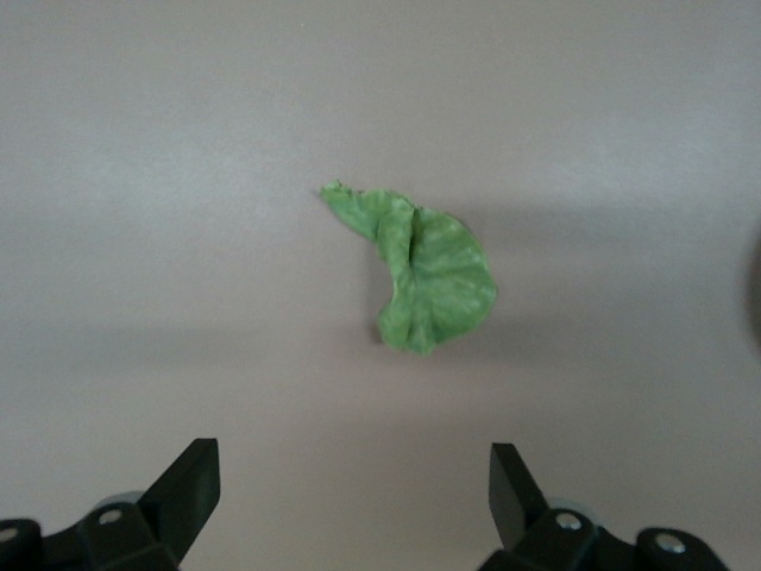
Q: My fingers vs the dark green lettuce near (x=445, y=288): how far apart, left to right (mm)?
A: right by 55 millimetres
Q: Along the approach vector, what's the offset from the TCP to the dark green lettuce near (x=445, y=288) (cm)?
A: 18.4 centimetres
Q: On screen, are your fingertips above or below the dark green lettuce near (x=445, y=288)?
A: below
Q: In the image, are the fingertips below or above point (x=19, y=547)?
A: above
